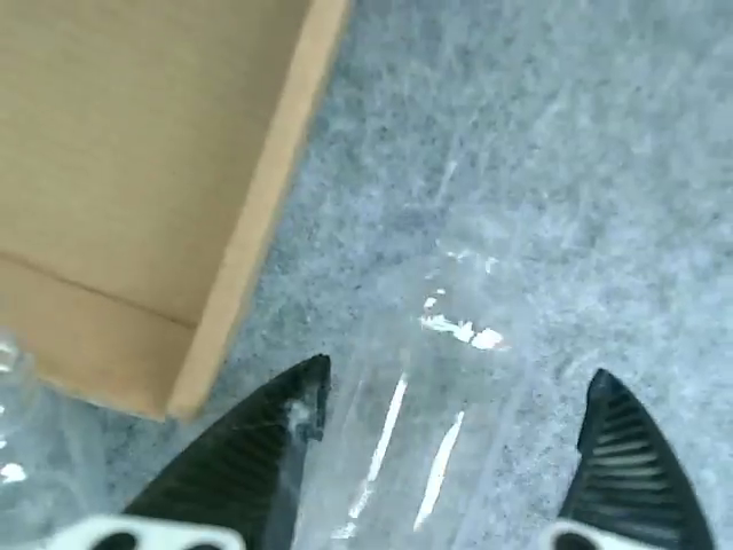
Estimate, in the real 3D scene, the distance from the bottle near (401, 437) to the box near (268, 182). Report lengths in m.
about 0.094 m
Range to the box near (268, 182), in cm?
about 9.3 cm
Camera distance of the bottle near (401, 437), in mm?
about 155 mm
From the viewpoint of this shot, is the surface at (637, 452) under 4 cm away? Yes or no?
no
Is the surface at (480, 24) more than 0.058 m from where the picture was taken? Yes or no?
yes
